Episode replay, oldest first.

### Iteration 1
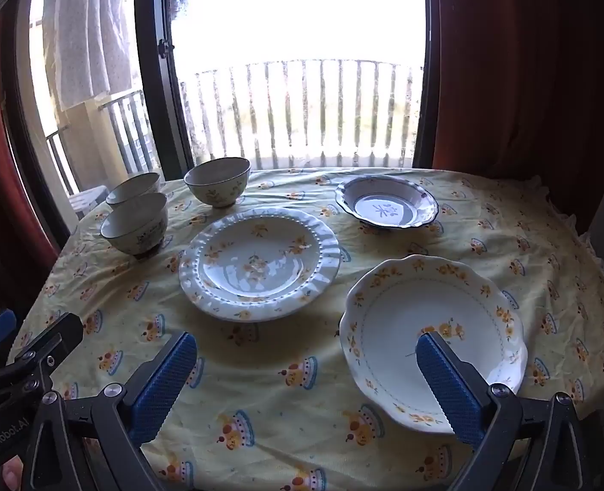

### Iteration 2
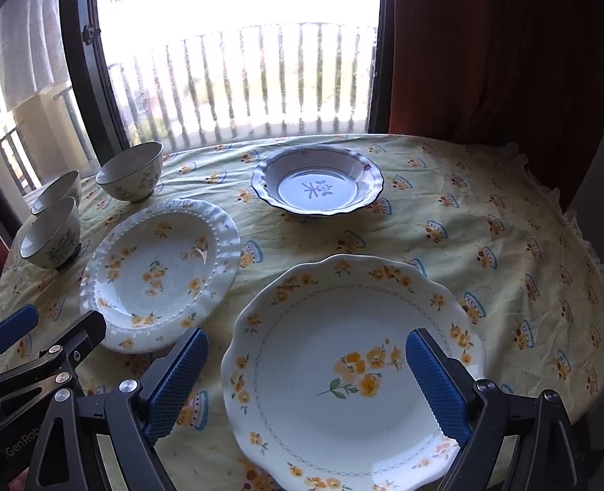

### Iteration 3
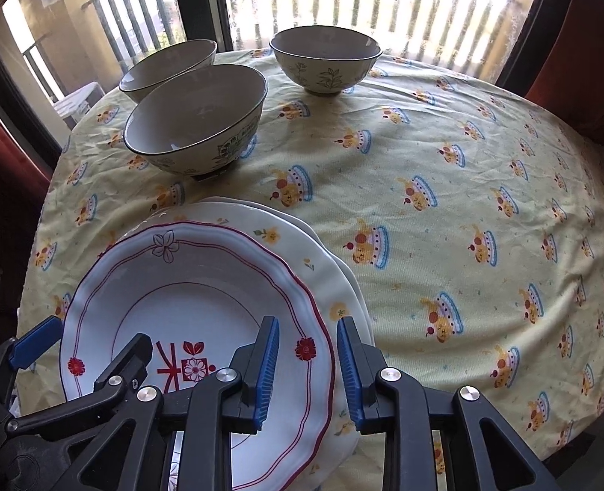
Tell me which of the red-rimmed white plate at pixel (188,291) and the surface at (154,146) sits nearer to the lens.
The red-rimmed white plate at pixel (188,291).
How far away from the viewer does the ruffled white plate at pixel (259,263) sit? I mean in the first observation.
350 mm.
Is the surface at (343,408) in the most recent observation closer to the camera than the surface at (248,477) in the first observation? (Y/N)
Y.
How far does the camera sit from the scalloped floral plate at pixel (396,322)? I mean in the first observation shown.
269 mm.
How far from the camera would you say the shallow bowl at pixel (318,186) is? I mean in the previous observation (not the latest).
371 mm.
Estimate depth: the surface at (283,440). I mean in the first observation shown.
184 mm.
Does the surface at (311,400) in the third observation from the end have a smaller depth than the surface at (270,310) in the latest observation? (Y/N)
N.
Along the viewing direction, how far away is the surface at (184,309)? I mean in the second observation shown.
212 mm.
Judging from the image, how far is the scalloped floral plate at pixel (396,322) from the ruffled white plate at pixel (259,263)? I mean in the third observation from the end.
191 mm.
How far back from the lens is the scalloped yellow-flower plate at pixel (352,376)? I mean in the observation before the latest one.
198 mm.
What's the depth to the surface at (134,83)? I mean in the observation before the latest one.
503 mm.
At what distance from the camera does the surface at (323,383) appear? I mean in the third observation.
119 mm.
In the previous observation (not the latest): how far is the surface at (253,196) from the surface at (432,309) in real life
272 mm.
